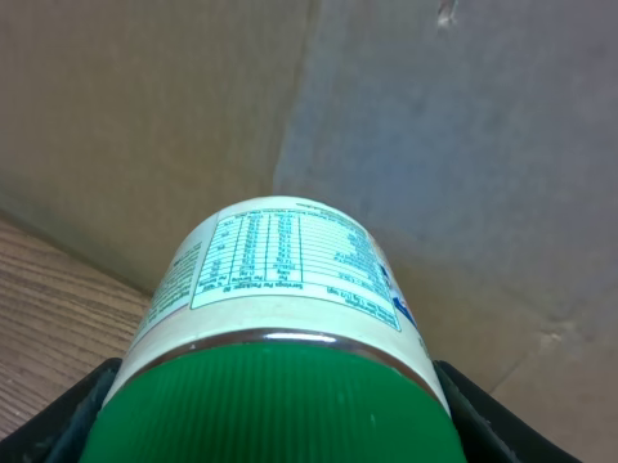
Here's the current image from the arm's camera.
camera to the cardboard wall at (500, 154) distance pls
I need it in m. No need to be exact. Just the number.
0.15

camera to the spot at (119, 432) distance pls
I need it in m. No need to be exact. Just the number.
0.06

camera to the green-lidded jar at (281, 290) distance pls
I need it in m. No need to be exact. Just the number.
0.08

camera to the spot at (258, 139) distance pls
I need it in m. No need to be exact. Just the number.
0.19

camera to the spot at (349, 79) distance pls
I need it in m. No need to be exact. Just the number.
0.16

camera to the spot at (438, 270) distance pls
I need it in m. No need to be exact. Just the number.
0.19

